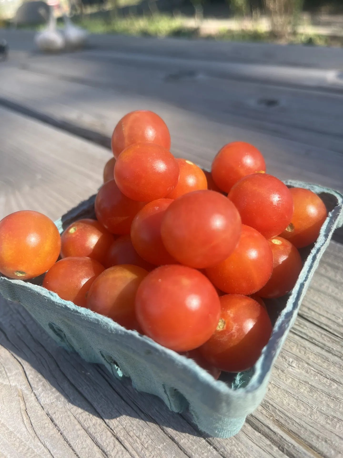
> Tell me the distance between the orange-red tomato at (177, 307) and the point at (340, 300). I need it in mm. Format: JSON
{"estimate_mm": 83}
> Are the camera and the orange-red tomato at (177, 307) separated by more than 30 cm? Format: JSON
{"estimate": false}
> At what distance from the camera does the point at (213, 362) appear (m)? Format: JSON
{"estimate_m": 0.185}
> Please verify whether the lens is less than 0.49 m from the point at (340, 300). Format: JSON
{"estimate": true}
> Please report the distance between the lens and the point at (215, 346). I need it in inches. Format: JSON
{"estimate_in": 7.2}
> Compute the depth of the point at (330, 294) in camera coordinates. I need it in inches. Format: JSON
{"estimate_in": 8.9}
